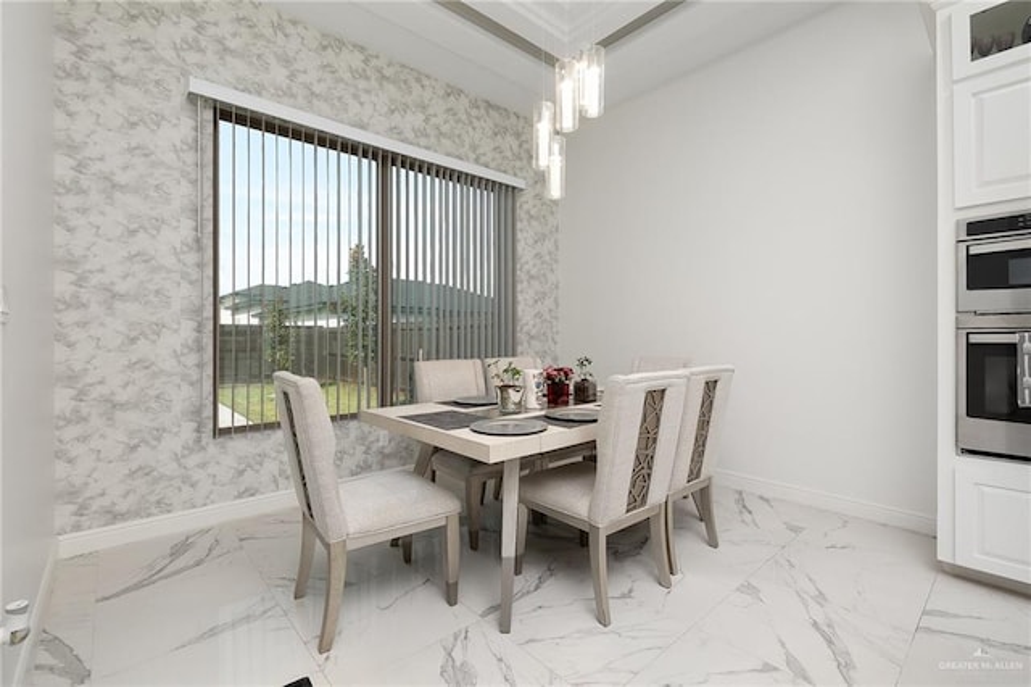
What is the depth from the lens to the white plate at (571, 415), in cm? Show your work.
Opposite edges: (544, 414), (598, 414)
Physical size across the view: about 25.0 cm
Size in the image = 598 - 544 = 54 px
Focal length: about 480 px
Depth = focal length * physical size / size in the image = 480 * 25.0 / 54 = 222.2 cm
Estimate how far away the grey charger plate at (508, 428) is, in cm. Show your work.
Opposite edges: (469, 427), (547, 427)
Physical size across the view: about 31.7 cm
Size in the image = 547 - 469 = 78 px
Depth = focal length * physical size / size in the image = 480 * 31.7 / 78 = 195.1 cm
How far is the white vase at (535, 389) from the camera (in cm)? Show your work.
Opposite edges: (534, 368), (533, 409)
Physical size across the view: about 21.7 cm
Size in the image = sqrt((534 - 533)^2 + (409 - 368)^2) = 41 px
Depth = focal length * physical size / size in the image = 480 * 21.7 / 41 = 254.0 cm
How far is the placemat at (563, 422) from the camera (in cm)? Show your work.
Opposite edges: (537, 419), (598, 419)
Physical size across the view: about 26.6 cm
Size in the image = 598 - 537 = 61 px
Depth = focal length * physical size / size in the image = 480 * 26.6 / 61 = 209.3 cm
